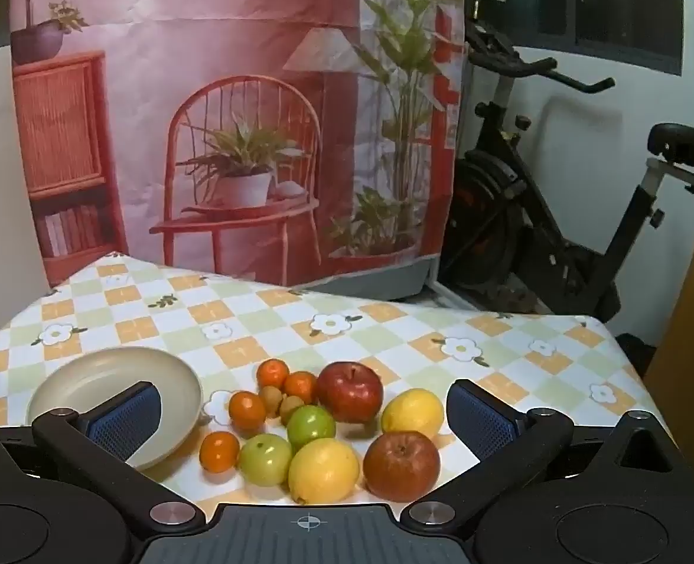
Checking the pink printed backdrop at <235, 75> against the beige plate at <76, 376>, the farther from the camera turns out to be the pink printed backdrop.
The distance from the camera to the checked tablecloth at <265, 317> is 61.7 cm.
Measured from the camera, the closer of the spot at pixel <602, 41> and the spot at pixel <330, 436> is the spot at pixel <330, 436>.
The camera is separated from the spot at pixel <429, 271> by 158.4 cm.
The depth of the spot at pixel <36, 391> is 38.7 cm.
